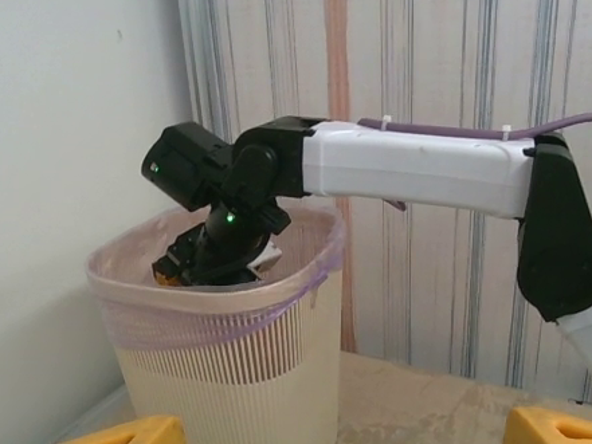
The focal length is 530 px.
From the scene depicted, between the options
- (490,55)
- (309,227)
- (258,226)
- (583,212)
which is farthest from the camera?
(490,55)

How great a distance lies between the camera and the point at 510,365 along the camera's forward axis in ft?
2.68

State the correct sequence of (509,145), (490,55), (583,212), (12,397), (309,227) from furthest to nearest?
(12,397) → (490,55) → (309,227) → (509,145) → (583,212)

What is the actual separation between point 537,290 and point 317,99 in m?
0.55

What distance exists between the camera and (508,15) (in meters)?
0.68

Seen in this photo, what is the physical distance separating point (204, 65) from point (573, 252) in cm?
72.2

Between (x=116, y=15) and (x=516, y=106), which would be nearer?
(x=516, y=106)

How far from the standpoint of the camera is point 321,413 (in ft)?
1.99

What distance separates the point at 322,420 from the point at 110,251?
0.31 meters

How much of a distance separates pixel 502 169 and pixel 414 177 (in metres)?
0.07

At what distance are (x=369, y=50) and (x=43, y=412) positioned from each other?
73.4 centimetres

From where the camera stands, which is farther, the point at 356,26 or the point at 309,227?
the point at 356,26

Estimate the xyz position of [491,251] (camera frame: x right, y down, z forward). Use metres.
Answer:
(0.300, 0.045, 0.779)

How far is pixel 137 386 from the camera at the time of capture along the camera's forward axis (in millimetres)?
546

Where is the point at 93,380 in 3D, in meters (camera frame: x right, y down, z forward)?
(-0.333, 0.262, 0.877)

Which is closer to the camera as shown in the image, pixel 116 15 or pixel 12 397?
pixel 12 397

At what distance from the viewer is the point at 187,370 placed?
500mm

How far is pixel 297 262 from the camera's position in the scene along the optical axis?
680 millimetres

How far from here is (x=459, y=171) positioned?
0.39 m

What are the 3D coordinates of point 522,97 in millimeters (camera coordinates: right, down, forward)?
(309, -170, 696)

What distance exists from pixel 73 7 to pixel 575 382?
3.071 ft

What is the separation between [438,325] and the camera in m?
0.86

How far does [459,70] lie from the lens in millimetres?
727
